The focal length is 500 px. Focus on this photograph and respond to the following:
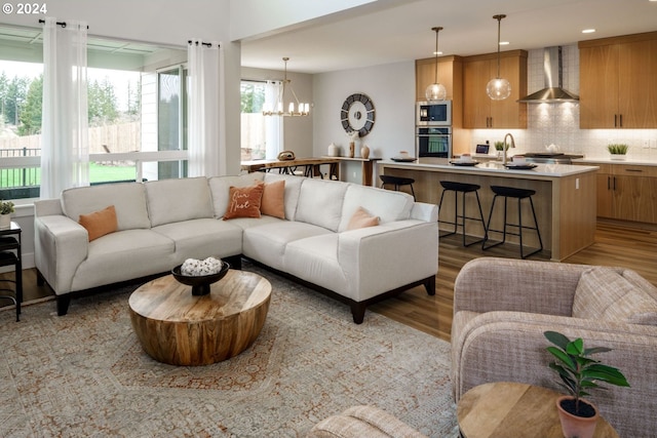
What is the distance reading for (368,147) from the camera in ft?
33.3

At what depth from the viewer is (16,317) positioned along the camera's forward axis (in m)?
3.57

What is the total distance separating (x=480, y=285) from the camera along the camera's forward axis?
251cm

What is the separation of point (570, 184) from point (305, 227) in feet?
9.32

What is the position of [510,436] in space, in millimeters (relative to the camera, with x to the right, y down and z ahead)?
(523, 624, 1432)

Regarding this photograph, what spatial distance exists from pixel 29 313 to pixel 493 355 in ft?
11.2

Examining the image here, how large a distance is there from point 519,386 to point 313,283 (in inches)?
89.6

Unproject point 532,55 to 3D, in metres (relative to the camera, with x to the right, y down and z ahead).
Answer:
(3.33, -2.66, 8.15)

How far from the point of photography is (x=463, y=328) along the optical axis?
2.13 meters

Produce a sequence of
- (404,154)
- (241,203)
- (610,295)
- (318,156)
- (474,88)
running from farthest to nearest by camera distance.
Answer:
(318,156), (474,88), (404,154), (241,203), (610,295)

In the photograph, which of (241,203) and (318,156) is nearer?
(241,203)

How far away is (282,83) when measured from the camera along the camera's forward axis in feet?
33.4

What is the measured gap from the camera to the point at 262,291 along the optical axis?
3.25 meters

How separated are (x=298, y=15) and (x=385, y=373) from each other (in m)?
3.65

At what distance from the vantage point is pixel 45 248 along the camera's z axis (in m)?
3.93

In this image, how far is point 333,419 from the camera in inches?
52.9

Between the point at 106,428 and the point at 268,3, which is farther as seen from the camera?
the point at 268,3

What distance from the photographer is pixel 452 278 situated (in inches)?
182

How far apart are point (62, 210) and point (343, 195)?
2.48 metres

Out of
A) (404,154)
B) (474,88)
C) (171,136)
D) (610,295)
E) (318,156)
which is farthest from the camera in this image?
(318,156)

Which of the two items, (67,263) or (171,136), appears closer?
(67,263)

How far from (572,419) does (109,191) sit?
13.8 feet

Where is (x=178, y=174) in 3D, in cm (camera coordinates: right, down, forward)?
(-181, -53, 600)
